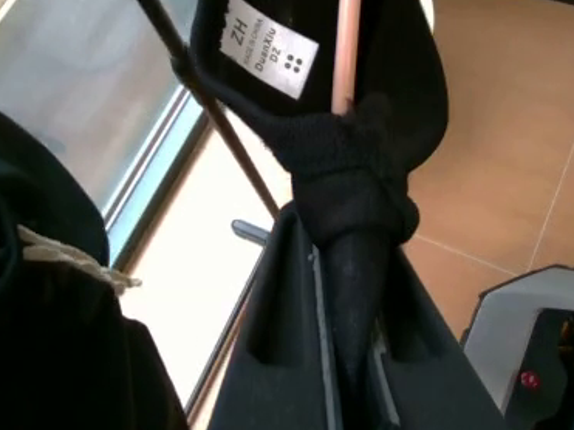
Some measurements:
50cm — is the spot at [65, 78] closer than that to the camera? Answer yes or no.

No.

What's the depth to the spot at [522, 288]?

Close to 95.5cm.

What is the distance between the spot at [522, 288] and the spot at [118, 395], measured point to point?

~78.7cm

